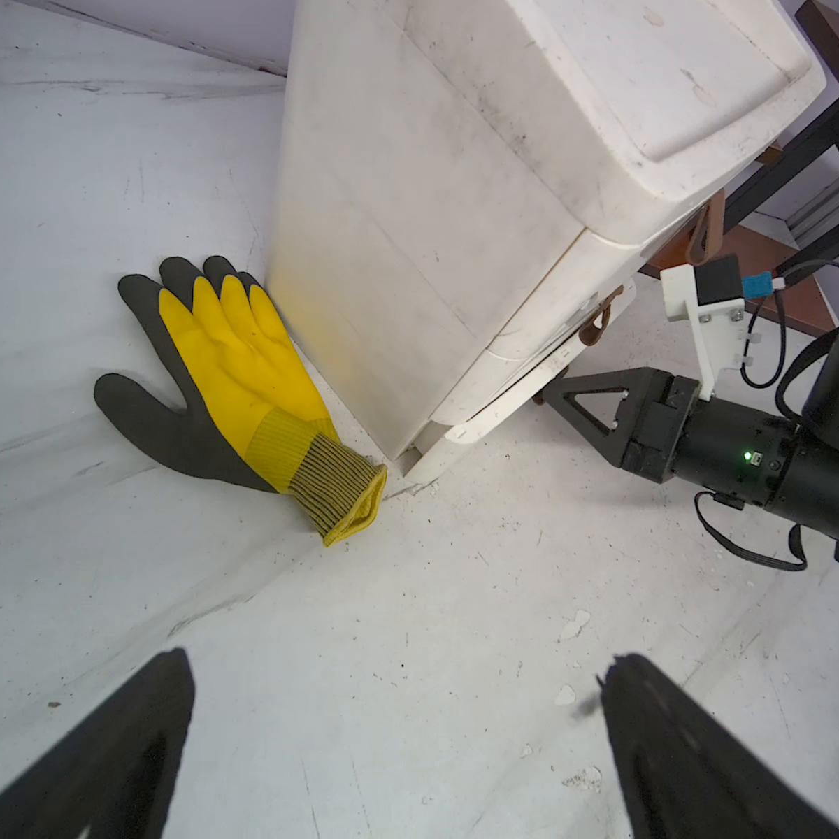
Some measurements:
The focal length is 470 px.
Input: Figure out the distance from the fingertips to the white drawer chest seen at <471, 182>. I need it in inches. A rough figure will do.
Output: 7 inches
